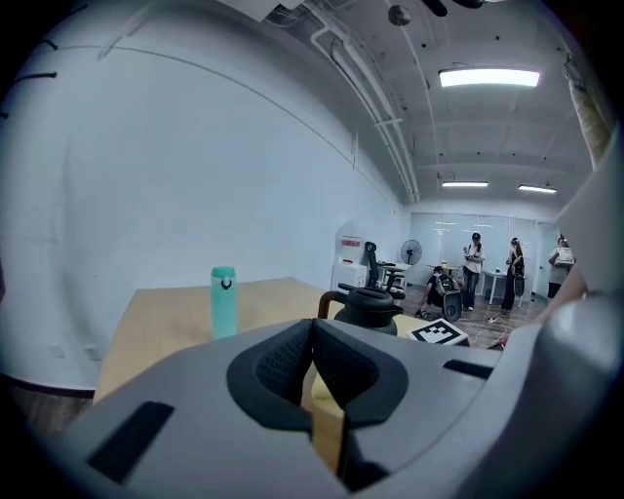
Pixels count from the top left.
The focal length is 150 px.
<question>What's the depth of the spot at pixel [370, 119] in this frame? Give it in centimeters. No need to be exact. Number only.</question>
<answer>219</answer>
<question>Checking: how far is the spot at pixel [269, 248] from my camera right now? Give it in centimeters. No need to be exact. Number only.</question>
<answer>108</answer>
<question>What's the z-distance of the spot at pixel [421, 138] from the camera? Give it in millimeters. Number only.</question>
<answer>2755</answer>
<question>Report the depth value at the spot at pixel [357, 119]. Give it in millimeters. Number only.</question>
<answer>2027</answer>
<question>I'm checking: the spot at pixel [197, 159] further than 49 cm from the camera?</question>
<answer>yes</answer>
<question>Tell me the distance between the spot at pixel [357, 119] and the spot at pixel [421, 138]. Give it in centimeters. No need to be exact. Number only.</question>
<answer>222</answer>
